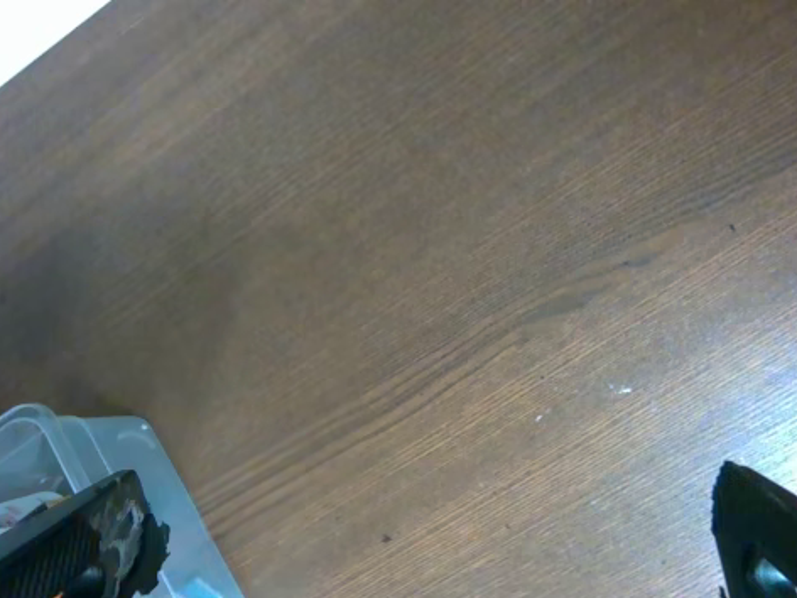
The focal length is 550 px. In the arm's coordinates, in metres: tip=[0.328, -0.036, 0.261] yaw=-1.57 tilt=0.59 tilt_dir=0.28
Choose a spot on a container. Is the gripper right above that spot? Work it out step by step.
Container: pixel (39, 450)
Going straight down, the gripper lands at: (485, 412)
Offset right in the picture ≈ -0.261 m
Offset up in the picture ≈ -0.023 m
Picture right, in the arm's axes = (cos(yaw), sin(yaw)) = (cos(-1.57), sin(-1.57)) = (0.001, -1.000)
Picture up, in the arm's axes = (-sin(yaw), cos(yaw)) = (1.000, 0.001)
Move = offset right · picture right + offset up · picture up = -0.261 · (0.001, -1.000) + (-0.023) · (1.000, 0.001) = (-0.023, 0.261) m
Goal = tip + move = (0.328, -0.036) + (-0.023, 0.261) = (0.305, 0.225) m
Distance to move = √((-0.023)² + 0.261²) = 0.262 m
Lined up (within 0.02 m)? 0.262 ≥ 0.02, so no
